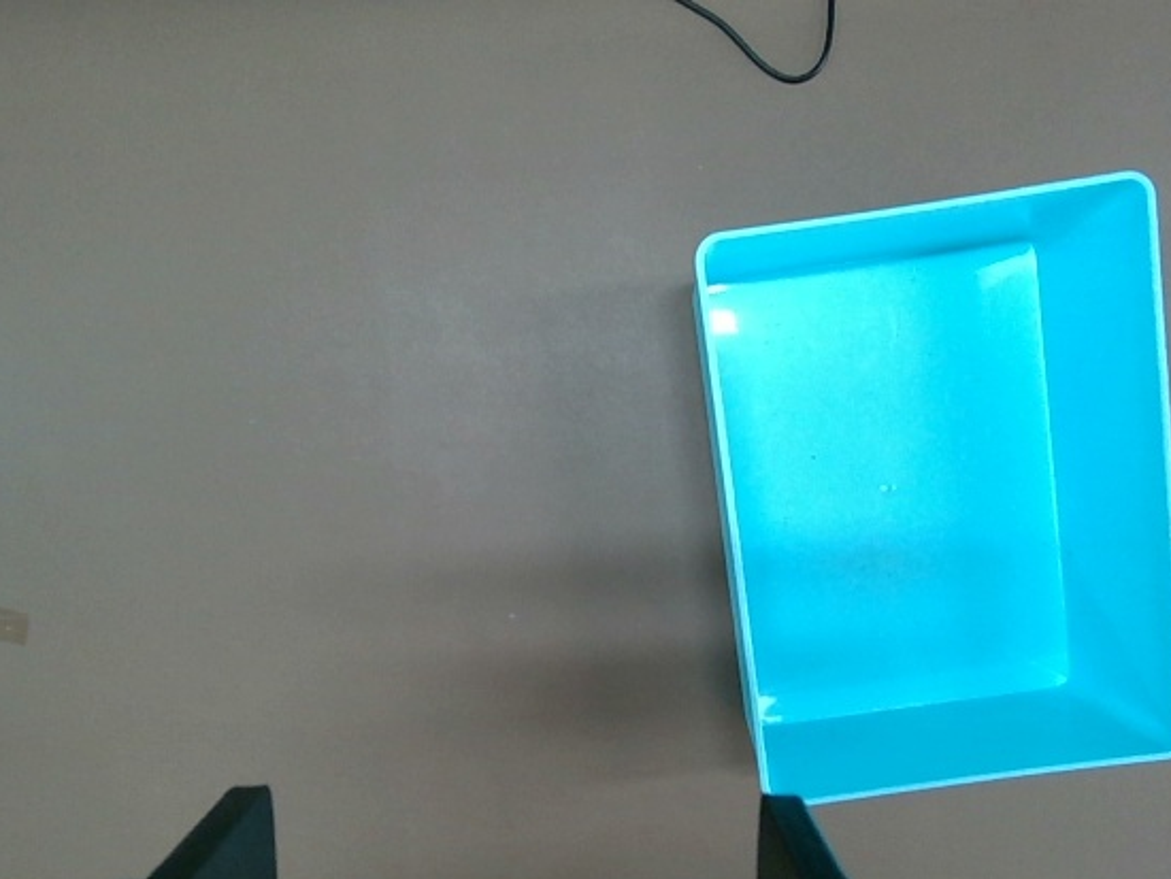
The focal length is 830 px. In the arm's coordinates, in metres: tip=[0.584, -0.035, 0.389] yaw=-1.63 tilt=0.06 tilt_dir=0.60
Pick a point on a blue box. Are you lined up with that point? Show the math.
Blue box: at (1148, 471)
Going straight down, the gripper lands at: (577, 561)
Offset right in the image: about 0.323 m
Offset up in the image: about 0.058 m
Image right, in the arm's axes = (cos(yaw), sin(yaw)) = (cos(-1.63), sin(-1.63)) = (-0.059, -0.998)
Image up, in the arm's axes = (-sin(yaw), cos(yaw)) = (0.998, -0.059)
Move = offset right * image right + offset up * image up = 0.323 * (-0.059, -0.998) + 0.058 * (0.998, -0.059) = (0.039, -0.326) m
Goal = tip + move = (0.584, -0.035) + (0.039, -0.326) = (0.623, -0.361) m
Distance to move = sqrt(0.039^2 + (-0.326)^2) = 0.328 m
Lined up (within 0.02 m)? 0.328 >= 0.02, so no
